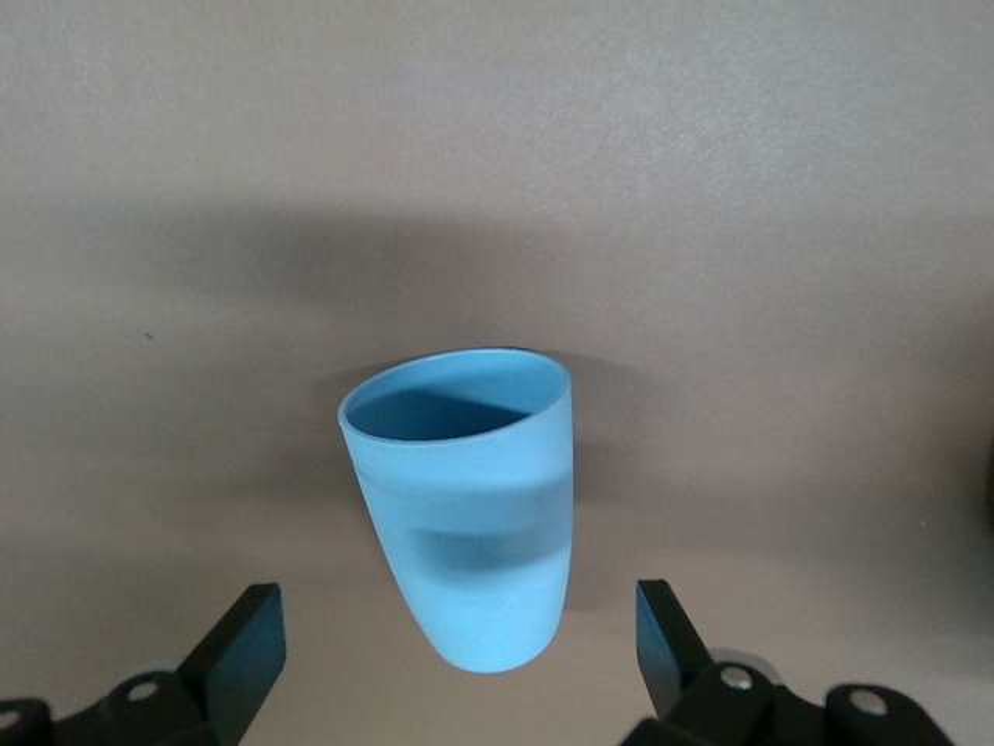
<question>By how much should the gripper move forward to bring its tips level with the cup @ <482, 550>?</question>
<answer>Something like 3.6 cm.</answer>
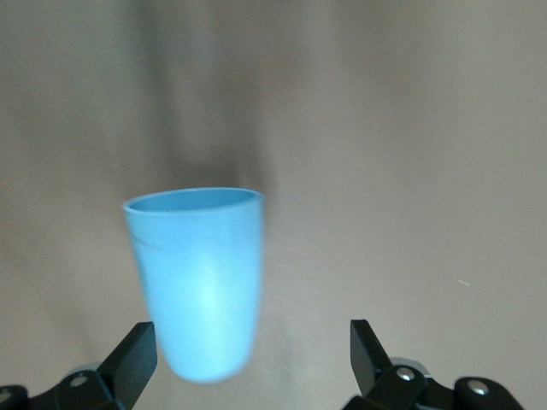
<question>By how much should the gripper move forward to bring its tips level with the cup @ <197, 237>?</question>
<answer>Something like 0.8 cm.</answer>
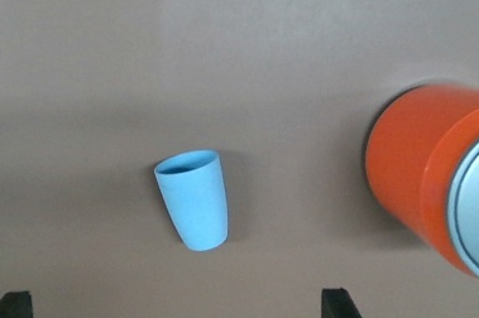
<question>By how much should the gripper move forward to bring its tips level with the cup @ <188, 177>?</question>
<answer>Something like 39.5 cm.</answer>
